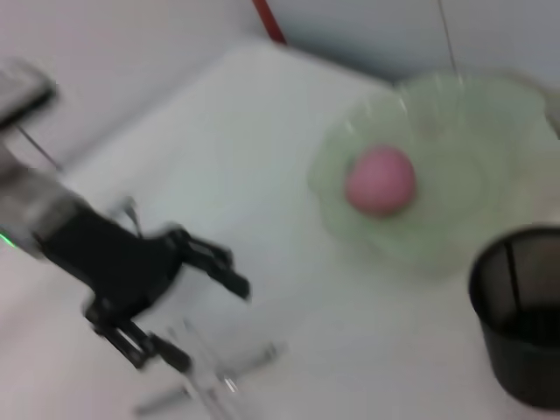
Question: distance camera the spot at (x=105, y=294)
Measure in inches. Leave out the unit.
Answer: 14.8

Question: Say the depth of the spot at (x=66, y=230). Measure in inches. Leave out the unit.
Answer: 15.8

Question: Which is nearest the camera out of the spot at (x=263, y=183) and the spot at (x=228, y=407)?
Answer: spot at (x=228, y=407)

Question: Can you tell me whether the spot at (x=346, y=99) or the spot at (x=168, y=127) is closer to the camera?
Answer: spot at (x=346, y=99)

Question: Estimate depth: the spot at (x=422, y=30). Measure in inches. Leave out the unit.
Answer: 22.6

